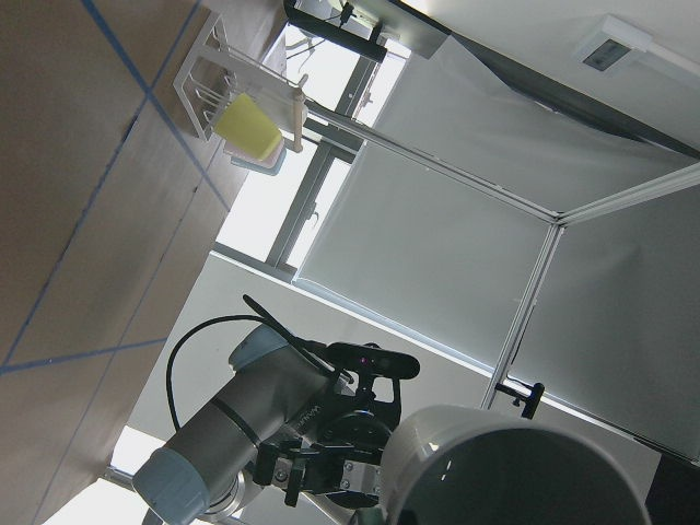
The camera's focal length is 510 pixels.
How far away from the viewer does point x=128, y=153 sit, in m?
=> 0.693 meters.
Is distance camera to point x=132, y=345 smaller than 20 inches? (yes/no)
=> no
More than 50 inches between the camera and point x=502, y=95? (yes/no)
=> yes
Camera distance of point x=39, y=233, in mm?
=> About 570 millimeters from the camera.
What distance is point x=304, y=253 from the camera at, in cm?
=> Around 288.7 centimeters.
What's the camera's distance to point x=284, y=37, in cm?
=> The depth is 121.2 centimeters.
